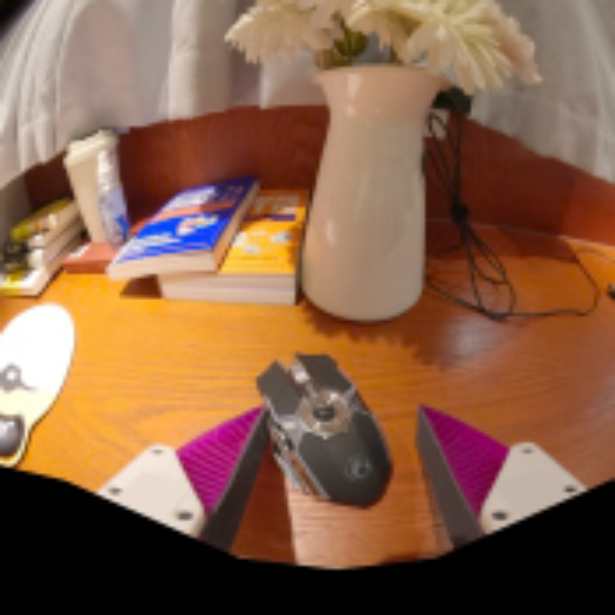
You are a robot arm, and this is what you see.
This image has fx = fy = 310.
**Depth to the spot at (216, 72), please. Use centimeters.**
23.3 cm

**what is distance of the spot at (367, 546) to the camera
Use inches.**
5.6 in

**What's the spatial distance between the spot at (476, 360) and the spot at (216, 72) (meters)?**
0.382 m

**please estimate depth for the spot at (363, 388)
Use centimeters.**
23.6 cm

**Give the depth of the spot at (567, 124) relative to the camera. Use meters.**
0.191 m

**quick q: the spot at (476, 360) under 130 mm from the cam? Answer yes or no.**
no

